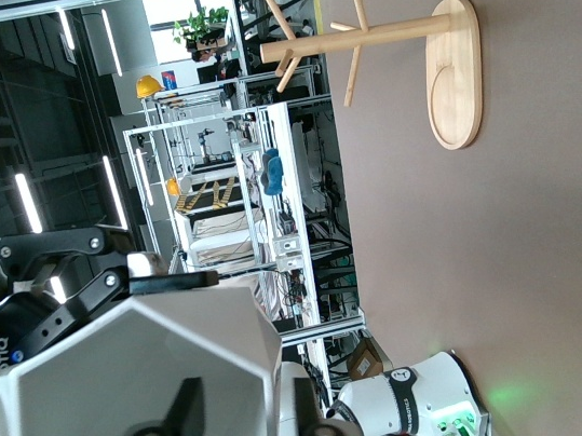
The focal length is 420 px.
The cup at pixel <143, 387>: left or right of the hand? Tell me briefly.
Left, I think.
how far till the fingertips are even with the cup at pixel <143, 387>
Tell me briefly.
Looks like 1.0 centimeters.
